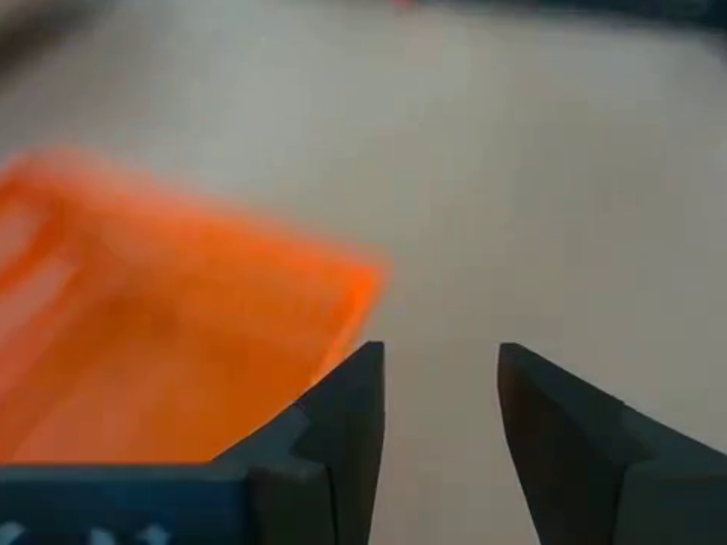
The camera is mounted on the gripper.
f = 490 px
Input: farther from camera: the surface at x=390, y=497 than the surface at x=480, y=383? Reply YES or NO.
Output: NO.
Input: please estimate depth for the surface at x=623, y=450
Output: 5.8 centimetres.
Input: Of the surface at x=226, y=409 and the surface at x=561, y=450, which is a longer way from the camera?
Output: The surface at x=226, y=409.
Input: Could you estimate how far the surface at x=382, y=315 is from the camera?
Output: 25.0 centimetres.
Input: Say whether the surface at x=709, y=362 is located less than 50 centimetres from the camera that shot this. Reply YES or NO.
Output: YES.
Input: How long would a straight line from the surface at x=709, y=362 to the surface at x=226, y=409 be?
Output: 23.7 centimetres.
